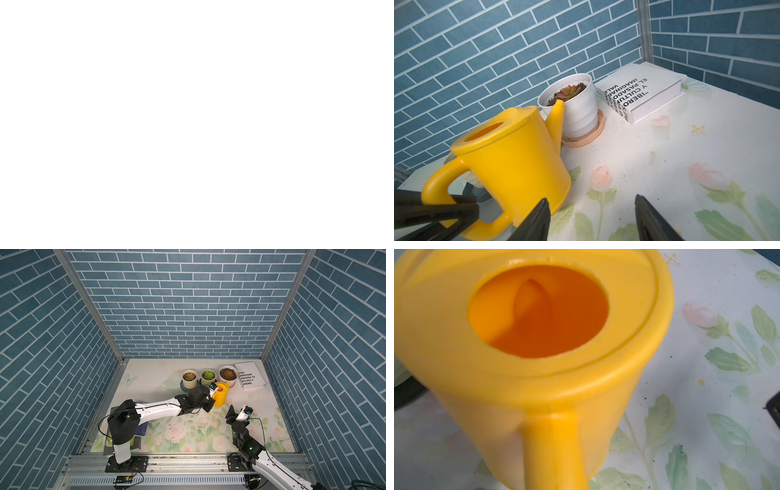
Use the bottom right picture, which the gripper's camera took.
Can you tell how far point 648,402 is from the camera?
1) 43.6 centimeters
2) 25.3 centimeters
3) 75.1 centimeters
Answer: 2) 25.3 centimeters
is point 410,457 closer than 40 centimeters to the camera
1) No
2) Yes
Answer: 2) Yes
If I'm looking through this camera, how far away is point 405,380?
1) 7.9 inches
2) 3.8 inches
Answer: 1) 7.9 inches
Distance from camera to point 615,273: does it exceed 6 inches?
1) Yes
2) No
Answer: 2) No
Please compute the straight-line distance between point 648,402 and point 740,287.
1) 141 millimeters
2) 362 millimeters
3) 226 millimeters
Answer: 3) 226 millimeters
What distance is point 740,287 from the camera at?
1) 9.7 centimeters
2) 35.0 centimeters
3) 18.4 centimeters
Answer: 2) 35.0 centimeters
